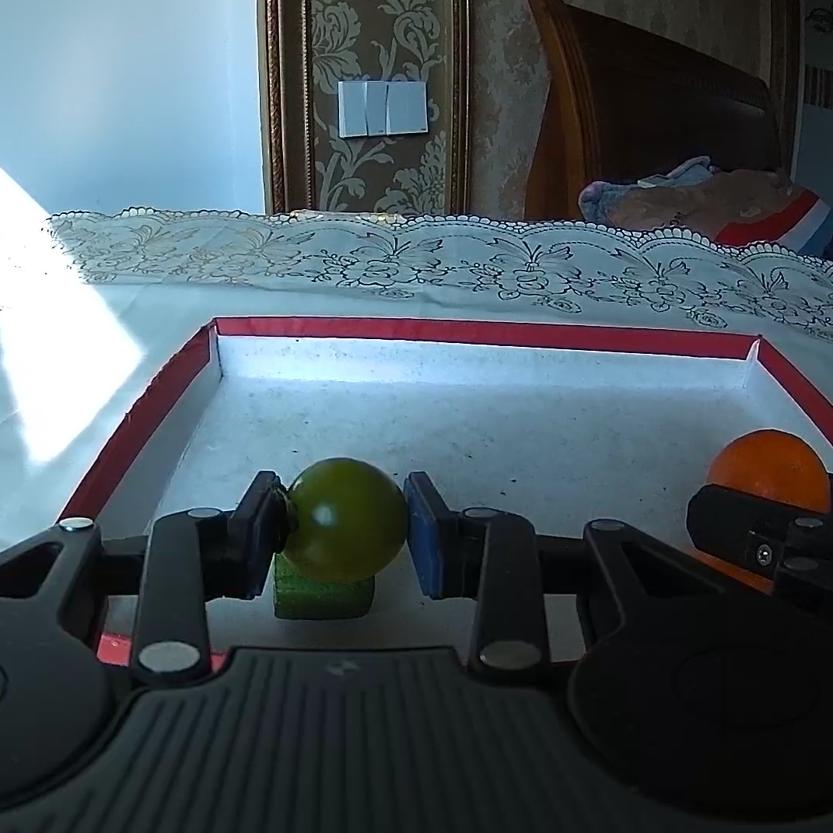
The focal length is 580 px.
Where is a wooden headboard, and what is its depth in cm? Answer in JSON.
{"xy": [635, 103], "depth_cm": 115.5}
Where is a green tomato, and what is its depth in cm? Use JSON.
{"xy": [349, 510], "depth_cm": 13.3}
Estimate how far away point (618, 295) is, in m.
0.417
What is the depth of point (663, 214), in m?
0.954
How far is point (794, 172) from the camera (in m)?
2.437
